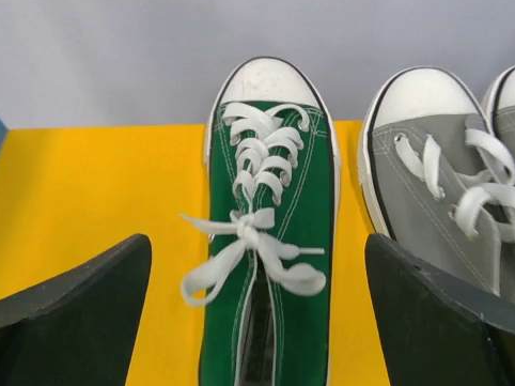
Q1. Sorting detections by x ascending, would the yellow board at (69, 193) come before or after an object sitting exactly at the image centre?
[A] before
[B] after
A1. [A]

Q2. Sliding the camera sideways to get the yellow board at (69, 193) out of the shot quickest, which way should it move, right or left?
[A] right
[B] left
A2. [A]

